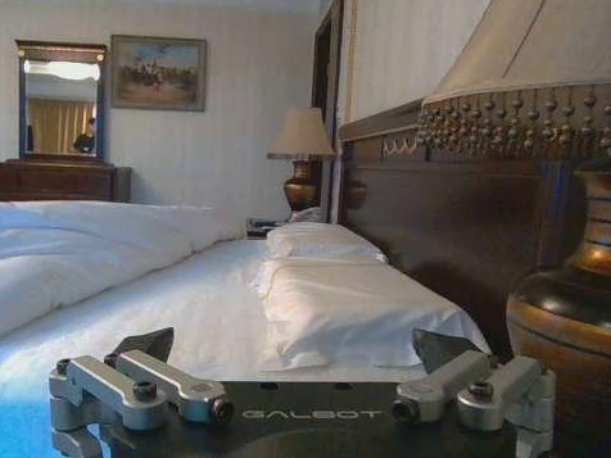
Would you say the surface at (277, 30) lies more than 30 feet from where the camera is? no
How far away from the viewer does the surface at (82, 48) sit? 13.0 feet
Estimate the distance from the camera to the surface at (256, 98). 14.0 feet
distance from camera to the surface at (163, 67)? 13.5 feet
